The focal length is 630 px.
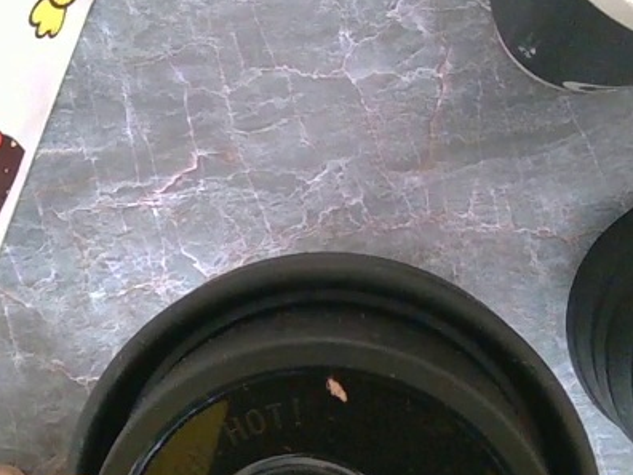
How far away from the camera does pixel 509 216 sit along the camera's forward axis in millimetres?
208

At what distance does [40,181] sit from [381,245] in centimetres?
12.2

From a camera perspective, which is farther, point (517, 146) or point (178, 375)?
point (517, 146)

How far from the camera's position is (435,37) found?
20.9cm

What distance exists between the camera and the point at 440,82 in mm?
209

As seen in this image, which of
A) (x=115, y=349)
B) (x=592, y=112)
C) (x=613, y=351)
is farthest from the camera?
(x=115, y=349)

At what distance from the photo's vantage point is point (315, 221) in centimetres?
21.5

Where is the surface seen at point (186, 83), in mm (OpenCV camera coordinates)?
(-44, -52, 218)

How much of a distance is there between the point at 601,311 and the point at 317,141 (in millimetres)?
105

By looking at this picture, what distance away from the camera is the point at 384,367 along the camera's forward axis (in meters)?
0.08

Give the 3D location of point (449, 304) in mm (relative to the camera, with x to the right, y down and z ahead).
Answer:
(21, 10, 95)

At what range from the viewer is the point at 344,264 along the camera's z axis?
0.317 feet

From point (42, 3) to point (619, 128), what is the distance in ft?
0.61

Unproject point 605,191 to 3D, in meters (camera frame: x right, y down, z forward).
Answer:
(0.095, -0.015, 0.204)

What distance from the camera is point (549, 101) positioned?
0.673 ft

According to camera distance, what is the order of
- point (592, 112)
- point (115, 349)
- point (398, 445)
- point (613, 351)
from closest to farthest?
point (398, 445) → point (613, 351) → point (592, 112) → point (115, 349)

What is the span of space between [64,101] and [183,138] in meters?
0.04

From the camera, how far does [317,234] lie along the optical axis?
215 mm

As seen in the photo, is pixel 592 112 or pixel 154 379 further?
pixel 592 112

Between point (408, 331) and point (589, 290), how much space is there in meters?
0.12

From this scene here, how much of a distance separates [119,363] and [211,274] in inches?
4.83

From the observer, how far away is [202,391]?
0.270 feet

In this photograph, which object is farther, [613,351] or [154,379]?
[613,351]
